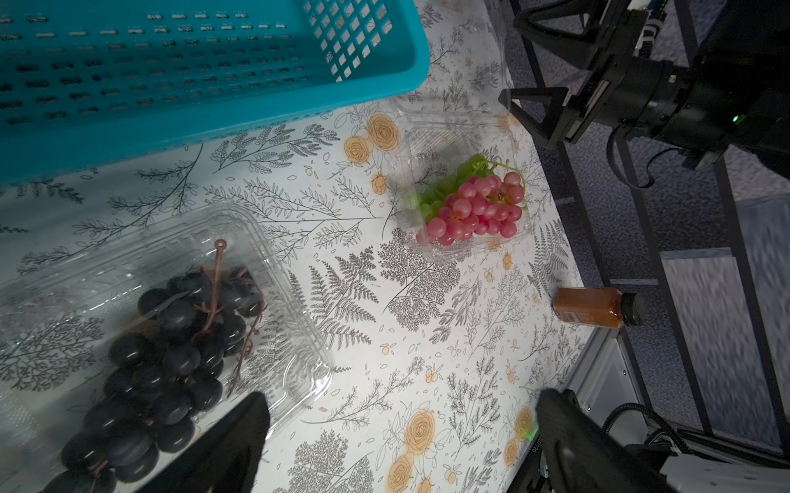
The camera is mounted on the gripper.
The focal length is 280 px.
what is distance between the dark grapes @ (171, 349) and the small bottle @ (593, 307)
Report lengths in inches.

Roughly 18.9 inches in a straight line.

